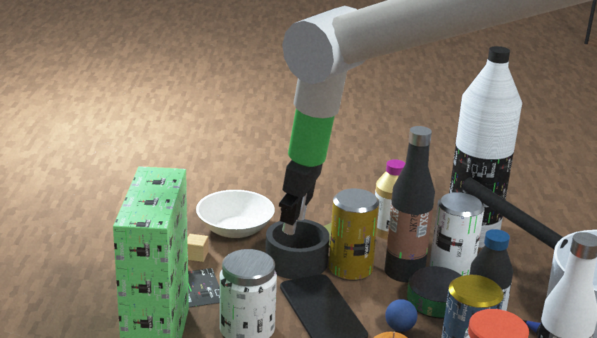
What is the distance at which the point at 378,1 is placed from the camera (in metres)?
2.562

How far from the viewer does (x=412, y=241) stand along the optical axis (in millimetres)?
1262

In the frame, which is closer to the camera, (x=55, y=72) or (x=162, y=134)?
(x=162, y=134)

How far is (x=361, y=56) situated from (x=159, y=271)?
36.2 cm

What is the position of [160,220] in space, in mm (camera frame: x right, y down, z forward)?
(-157, 58, 1002)

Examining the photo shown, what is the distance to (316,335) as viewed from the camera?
1.162 m

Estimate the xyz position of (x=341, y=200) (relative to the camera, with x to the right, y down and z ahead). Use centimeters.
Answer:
(6.1, 4.4, 125.5)

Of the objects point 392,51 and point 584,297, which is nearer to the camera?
point 392,51

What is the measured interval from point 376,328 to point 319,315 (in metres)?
0.078

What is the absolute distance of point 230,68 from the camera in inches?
80.01

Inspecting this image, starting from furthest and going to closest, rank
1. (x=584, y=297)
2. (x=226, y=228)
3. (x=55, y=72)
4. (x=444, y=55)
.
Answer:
(x=444, y=55), (x=55, y=72), (x=226, y=228), (x=584, y=297)

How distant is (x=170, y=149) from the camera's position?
5.411ft

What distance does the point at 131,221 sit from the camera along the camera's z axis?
3.270 ft

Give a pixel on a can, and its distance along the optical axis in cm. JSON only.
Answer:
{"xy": [353, 234], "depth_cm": 125.1}

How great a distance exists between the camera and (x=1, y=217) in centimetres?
140.8

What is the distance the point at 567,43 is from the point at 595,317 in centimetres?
142.8

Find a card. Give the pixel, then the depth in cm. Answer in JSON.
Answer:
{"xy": [203, 287], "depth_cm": 126.0}

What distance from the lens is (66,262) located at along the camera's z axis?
4.279ft

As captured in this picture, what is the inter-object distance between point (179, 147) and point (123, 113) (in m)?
0.194
